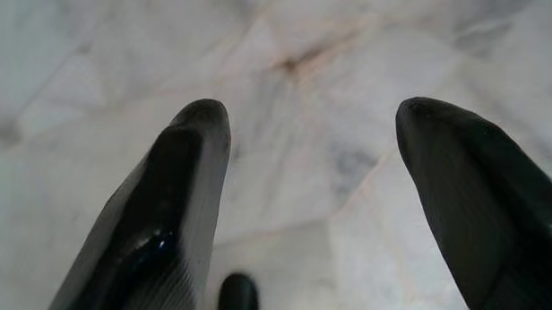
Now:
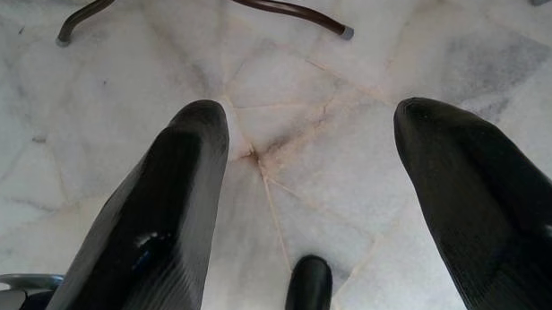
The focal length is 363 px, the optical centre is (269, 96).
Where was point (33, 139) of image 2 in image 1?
[77, 50]
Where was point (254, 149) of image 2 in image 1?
[289, 59]
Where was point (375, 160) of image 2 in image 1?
[397, 70]
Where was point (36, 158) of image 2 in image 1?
[80, 66]
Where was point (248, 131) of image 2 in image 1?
[284, 44]
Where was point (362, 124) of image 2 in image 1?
[385, 40]
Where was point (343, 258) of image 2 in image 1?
[370, 148]
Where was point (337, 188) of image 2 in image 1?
[364, 92]
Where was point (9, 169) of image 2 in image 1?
[53, 76]
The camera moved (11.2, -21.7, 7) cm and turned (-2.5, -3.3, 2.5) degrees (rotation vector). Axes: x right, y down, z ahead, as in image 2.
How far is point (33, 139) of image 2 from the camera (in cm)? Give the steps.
Same point in image 1: (77, 50)
Lens distortion: small
Without the rotation = (77, 50) rotated by (2.5, 3.3, -2.5) degrees = (100, 43)
Shift in y = 43 - 139 = -96 px
Pixels from centre = 43 - 96 = -53 px
Depth = (focal length * move down - pixels from centre * move ahead) / shift = (363 * (-21.7) - (-53) * 7) / (-96) = (-7877.1 - (-371)) / (-96) = -7506.1 / (-96) = 78.2 cm
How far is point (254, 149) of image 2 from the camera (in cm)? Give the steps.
Same point in image 1: (289, 59)
Lens distortion: small
Without the rotation = (289, 59) rotated by (2.5, 3.3, -2.5) degrees = (308, 41)
Shift in y = 41 - 149 = -108 px
Pixels from centre = 41 - 96 = -55 px
Depth = (focal length * move down - pixels from centre * move ahead) / shift = (363 * (-21.7) - (-55) * 7) / (-108) = (-7877.1 - (-385)) / (-108) = -7492.1 / (-108) = 69.4 cm
